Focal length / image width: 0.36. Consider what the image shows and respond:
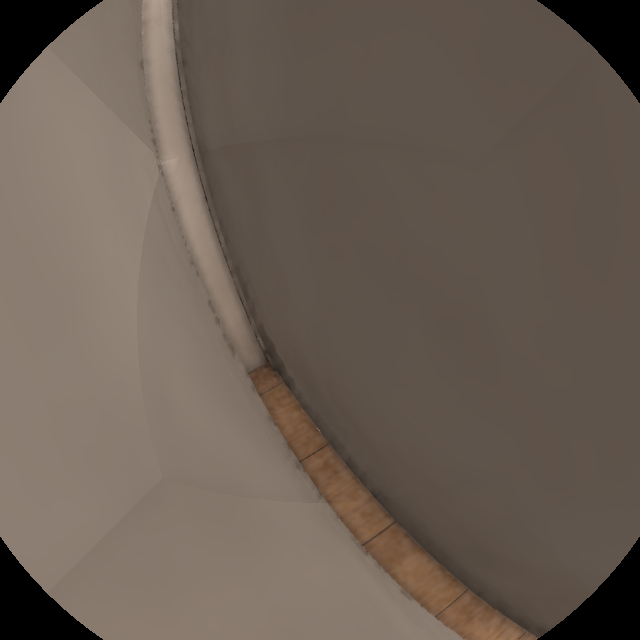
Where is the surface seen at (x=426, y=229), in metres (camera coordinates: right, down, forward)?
(0.069, -0.059, 0.133)

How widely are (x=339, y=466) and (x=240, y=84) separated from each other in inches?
48.58

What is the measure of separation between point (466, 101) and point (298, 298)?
37.7cm

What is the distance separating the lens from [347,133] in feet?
0.458

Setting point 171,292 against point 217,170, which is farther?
point 217,170

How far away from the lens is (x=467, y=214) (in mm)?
102

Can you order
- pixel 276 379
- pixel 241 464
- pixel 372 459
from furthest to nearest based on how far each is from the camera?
pixel 276 379, pixel 372 459, pixel 241 464

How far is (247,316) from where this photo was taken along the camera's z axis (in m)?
1.242

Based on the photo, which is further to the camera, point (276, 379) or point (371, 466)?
point (276, 379)

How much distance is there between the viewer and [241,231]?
1.906 ft

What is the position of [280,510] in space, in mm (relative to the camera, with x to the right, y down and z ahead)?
(-30, 143, 132)

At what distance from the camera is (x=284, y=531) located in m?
0.103

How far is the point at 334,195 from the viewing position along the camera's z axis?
0.195m

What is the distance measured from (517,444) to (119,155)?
1.295ft

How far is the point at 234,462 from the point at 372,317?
0.184 metres

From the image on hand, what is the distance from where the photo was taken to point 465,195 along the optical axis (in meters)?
0.097

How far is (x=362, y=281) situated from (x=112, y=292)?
0.203 m

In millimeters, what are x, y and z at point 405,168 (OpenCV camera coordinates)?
(55, -97, 120)

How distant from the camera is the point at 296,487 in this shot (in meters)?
0.299

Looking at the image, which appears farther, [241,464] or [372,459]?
[372,459]

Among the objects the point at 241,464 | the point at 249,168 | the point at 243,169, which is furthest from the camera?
the point at 243,169

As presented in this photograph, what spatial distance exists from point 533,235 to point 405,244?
9.2cm

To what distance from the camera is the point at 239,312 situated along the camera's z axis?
1.218m
